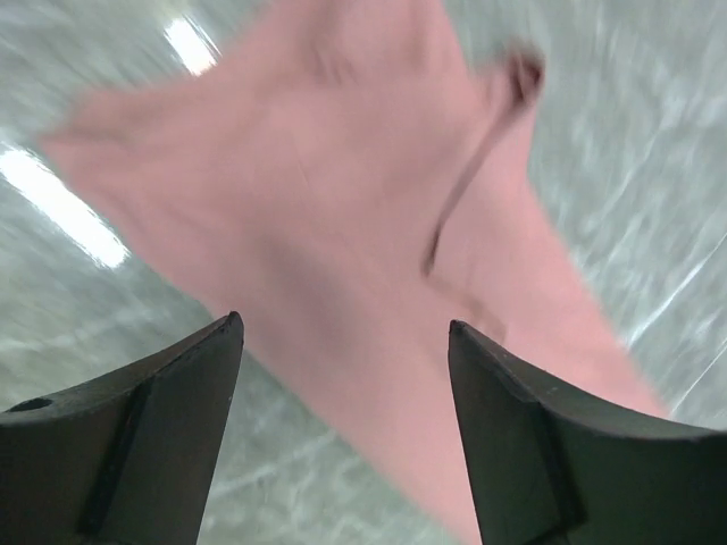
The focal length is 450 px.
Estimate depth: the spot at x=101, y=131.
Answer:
21.7 centimeters.
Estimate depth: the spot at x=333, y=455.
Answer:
31.3 centimeters.
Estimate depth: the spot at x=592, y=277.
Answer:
34.9 centimeters.
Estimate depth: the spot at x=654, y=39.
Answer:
30.9 centimeters.
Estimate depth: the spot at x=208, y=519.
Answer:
29.4 centimeters.
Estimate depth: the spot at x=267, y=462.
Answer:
29.7 centimeters.
